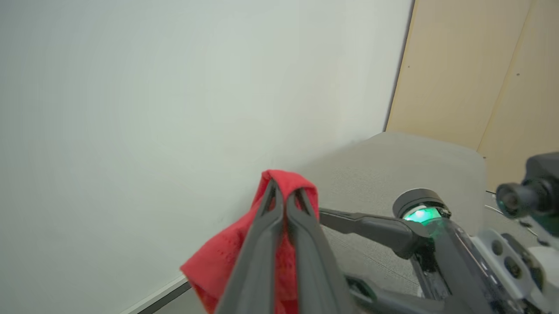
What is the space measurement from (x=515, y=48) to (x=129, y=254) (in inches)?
60.65

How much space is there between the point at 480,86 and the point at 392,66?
0.476m

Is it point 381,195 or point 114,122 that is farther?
point 381,195

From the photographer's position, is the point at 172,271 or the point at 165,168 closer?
the point at 165,168

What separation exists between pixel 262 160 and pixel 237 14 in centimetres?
43.3

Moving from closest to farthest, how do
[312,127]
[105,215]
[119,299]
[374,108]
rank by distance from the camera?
[105,215] < [119,299] < [312,127] < [374,108]

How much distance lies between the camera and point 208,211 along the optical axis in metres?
0.657

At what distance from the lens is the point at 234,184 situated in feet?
2.292

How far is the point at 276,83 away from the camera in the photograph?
2.279ft

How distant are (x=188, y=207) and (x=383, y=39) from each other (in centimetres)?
121.4

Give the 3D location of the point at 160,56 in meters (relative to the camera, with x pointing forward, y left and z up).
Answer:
(0.448, 0.258, 0.234)

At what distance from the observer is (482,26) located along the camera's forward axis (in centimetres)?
85.1

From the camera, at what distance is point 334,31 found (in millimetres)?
809

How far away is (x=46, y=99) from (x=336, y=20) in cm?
88.6

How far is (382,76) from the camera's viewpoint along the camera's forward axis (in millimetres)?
1210

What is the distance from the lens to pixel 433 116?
1096 mm

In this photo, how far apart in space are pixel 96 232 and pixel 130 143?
214 mm

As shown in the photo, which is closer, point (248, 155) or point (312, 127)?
point (248, 155)

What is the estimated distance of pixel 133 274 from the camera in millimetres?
544

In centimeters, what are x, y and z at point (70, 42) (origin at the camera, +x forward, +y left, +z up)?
(34.4, 36.1, 21.4)

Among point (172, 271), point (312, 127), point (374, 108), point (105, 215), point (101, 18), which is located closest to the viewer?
point (101, 18)

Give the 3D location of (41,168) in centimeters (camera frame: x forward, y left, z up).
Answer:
(36.4, 43.3, -0.6)

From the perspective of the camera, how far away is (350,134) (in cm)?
115.7
